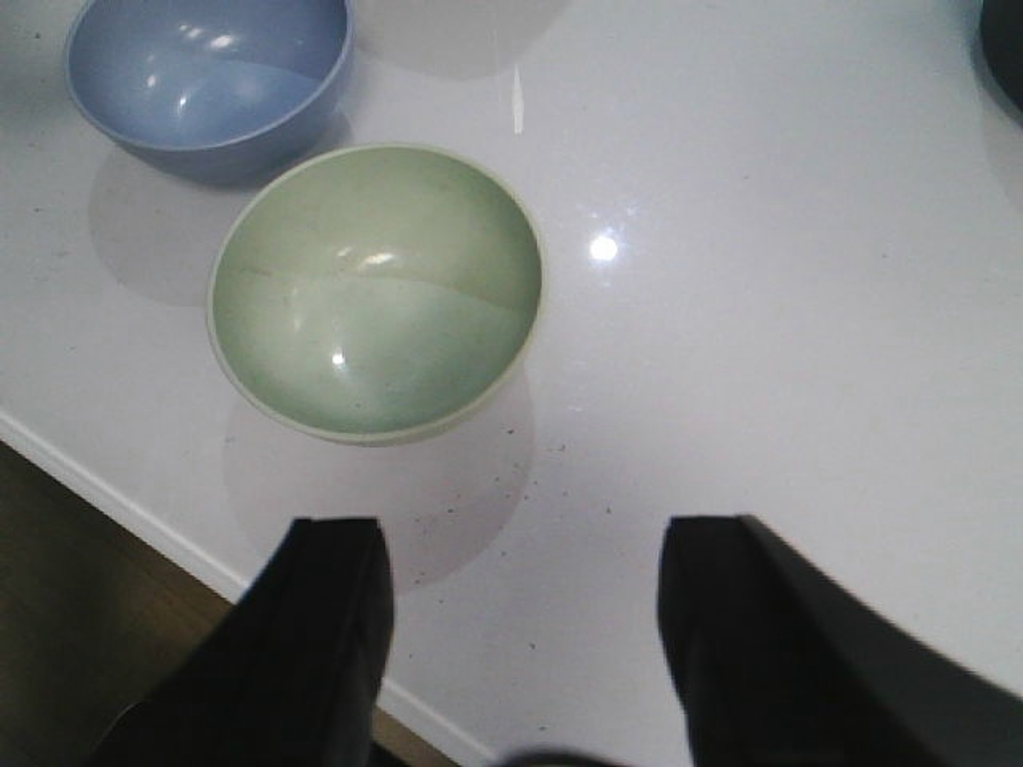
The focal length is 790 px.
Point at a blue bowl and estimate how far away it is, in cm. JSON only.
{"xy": [208, 79], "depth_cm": 43.3}
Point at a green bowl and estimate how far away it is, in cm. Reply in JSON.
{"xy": [376, 291], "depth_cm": 35.7}
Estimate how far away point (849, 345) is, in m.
0.35
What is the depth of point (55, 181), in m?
0.41
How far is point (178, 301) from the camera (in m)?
0.38
